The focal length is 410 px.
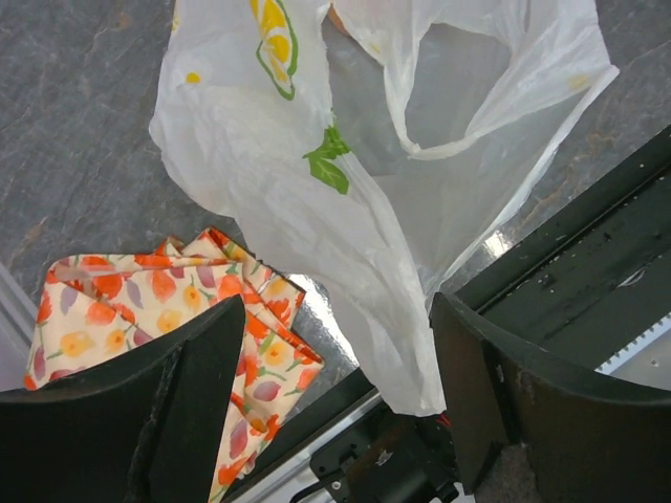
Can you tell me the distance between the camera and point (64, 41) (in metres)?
0.425

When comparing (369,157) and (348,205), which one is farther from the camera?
(369,157)

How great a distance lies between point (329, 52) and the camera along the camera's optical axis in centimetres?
42.0

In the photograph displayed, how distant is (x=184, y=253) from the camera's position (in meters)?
0.408

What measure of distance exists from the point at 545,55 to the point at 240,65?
0.687ft

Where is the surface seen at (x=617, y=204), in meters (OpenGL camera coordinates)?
(0.284, 0.050, -0.420)

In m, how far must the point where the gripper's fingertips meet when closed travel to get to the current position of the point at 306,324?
0.282

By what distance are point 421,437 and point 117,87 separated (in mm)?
442

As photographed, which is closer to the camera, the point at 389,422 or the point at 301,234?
the point at 301,234

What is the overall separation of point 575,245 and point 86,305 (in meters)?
0.492

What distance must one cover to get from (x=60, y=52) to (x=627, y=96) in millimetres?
589

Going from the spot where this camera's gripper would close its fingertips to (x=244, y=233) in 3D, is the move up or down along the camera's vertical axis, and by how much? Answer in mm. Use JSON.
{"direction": "up", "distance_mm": 29}

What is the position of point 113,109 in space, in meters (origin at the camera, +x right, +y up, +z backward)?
(-0.238, 0.150, -0.425)

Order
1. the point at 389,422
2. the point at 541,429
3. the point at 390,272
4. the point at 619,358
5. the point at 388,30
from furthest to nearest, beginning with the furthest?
the point at 619,358, the point at 389,422, the point at 388,30, the point at 390,272, the point at 541,429

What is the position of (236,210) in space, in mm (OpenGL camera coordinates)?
(-55, 22, -216)

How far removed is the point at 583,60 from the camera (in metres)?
0.279

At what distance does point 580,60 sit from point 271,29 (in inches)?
8.28

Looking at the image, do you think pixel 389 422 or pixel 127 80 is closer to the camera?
pixel 389 422

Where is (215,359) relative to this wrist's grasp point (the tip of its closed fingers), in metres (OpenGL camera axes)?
(-0.034, -0.011, 0.034)

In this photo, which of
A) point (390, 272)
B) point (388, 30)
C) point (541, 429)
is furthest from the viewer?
point (388, 30)

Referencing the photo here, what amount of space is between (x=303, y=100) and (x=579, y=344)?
1.215 ft

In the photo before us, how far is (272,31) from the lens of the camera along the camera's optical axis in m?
0.224

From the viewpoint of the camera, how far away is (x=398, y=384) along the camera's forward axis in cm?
18.8

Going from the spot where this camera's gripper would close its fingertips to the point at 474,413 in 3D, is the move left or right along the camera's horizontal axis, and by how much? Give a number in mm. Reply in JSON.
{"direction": "right", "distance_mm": 35}

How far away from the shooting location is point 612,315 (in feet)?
1.361

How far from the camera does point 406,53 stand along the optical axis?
0.352 meters

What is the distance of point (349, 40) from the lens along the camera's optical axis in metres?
0.419
